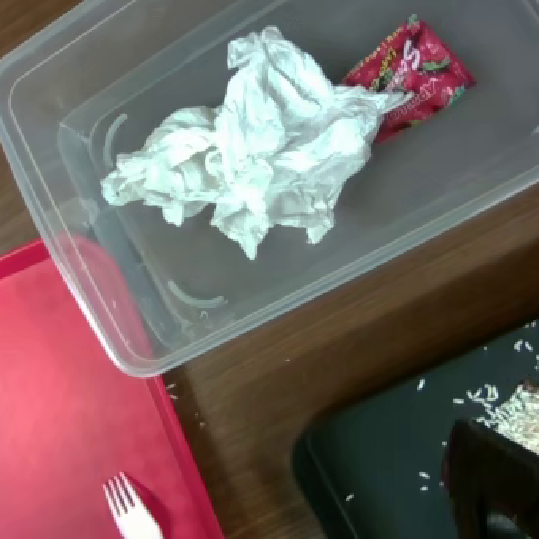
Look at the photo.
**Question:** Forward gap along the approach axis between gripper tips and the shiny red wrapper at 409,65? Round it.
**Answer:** 26cm

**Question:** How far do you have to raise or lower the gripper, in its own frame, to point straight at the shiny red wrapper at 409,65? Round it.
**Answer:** 5cm up

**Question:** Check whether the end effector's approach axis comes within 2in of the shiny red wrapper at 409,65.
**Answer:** nope

